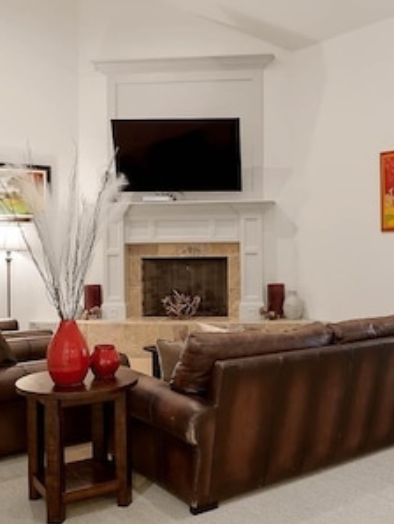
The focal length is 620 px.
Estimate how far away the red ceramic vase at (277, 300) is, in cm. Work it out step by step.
Endpoints: (276, 282), (275, 318)
Actual size ~ 38.1 cm
Size in pixels = sqrt((276 - 275)**2 + (318 - 282)**2) = 36 px
Depth = focal length * actual size / size in pixels = 620 * 38.1 / 36 = 656.2 cm
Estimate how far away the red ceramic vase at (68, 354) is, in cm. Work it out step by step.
Endpoints: (68, 319), (68, 390)
Actual size ~ 31.4 cm
Size in pixels = 390 - 319 = 71 px
Depth = focal length * actual size / size in pixels = 620 * 31.4 / 71 = 274.2 cm
